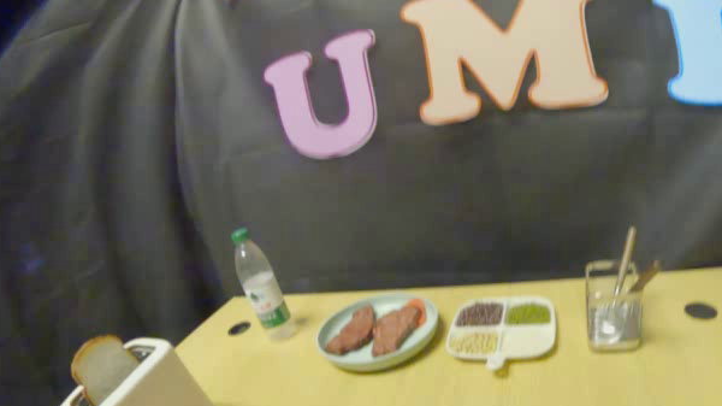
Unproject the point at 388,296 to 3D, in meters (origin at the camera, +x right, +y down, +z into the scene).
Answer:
(0.050, 0.209, 0.759)

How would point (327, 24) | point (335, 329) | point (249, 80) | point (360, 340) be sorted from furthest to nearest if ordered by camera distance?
point (249, 80) > point (327, 24) > point (335, 329) > point (360, 340)

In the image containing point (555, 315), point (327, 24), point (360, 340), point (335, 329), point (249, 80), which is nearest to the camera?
point (555, 315)

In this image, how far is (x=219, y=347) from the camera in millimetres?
773

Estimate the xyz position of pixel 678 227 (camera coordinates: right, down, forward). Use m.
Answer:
(0.592, 0.026, 0.575)

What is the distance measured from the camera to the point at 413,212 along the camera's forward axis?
85.7 centimetres

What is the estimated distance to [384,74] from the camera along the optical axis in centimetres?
80.0

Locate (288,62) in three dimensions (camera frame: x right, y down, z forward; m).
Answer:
(-0.206, -0.387, 0.898)

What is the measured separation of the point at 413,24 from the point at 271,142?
1.479ft

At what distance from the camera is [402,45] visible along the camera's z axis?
2.508ft

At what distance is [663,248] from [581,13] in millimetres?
566

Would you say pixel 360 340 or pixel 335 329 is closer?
pixel 360 340

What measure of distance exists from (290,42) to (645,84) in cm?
77.1

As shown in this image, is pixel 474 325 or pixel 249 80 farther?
pixel 249 80

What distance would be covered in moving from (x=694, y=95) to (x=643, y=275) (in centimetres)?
41.9

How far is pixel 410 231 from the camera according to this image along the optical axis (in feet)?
2.861

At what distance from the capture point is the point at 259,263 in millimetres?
721

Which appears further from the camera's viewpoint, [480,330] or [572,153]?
[572,153]

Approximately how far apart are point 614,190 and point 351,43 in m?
0.655

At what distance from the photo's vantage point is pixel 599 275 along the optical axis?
514mm

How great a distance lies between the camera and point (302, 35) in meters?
0.863

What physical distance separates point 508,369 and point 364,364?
215 mm

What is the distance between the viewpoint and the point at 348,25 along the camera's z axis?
2.645 feet
